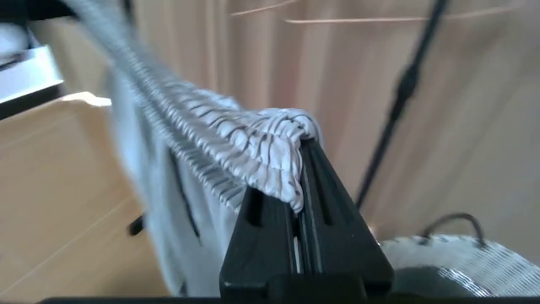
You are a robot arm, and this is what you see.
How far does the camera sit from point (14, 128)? 1463 mm
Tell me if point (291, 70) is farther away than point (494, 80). yes
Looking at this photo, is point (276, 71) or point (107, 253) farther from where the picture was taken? point (107, 253)
